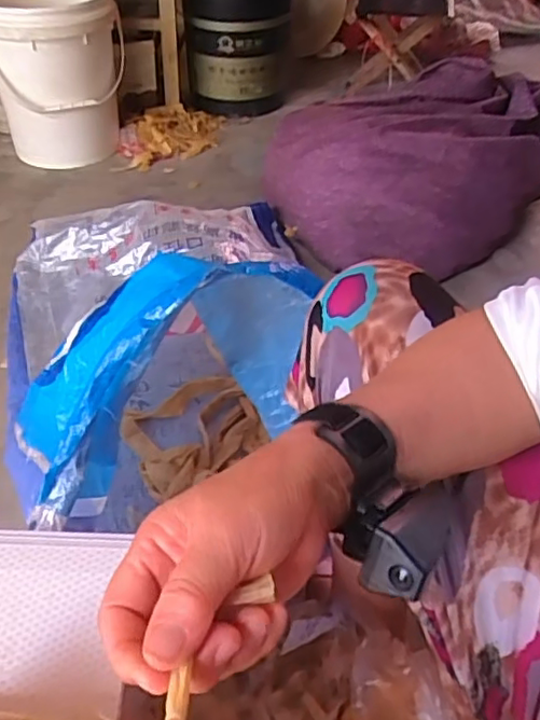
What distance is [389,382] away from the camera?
358mm

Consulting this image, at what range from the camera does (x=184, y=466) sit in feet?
2.694

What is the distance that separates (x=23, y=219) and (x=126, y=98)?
20.24 inches

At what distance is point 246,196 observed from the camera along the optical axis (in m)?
1.396

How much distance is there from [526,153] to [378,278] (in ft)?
3.055

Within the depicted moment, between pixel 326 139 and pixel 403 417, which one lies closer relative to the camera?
pixel 403 417

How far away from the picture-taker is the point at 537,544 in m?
0.422

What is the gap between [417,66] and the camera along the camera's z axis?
170.4 centimetres

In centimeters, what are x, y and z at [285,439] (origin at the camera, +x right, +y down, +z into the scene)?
(0.7, 3.8, 31.3)

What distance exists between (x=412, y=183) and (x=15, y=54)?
2.703 ft

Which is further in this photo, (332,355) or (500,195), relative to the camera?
(500,195)

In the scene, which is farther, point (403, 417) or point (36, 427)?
point (36, 427)

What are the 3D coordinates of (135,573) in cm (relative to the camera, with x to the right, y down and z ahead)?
(-5.7, 9.0, 27.3)

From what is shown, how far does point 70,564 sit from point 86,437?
0.177m

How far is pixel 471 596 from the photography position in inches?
16.87

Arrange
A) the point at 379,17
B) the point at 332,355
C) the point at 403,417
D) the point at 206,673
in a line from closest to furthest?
1. the point at 206,673
2. the point at 403,417
3. the point at 332,355
4. the point at 379,17

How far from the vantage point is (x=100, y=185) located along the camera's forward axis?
1.410 meters

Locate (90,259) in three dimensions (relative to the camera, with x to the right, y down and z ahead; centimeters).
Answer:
(-30.3, -17.0, 105.8)

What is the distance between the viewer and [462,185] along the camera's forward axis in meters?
1.126

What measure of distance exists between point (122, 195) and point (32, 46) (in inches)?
13.58

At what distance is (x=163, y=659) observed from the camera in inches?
9.51

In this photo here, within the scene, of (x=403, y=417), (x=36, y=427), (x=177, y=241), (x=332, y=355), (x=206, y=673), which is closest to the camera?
(x=206, y=673)

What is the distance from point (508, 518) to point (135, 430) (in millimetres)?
570
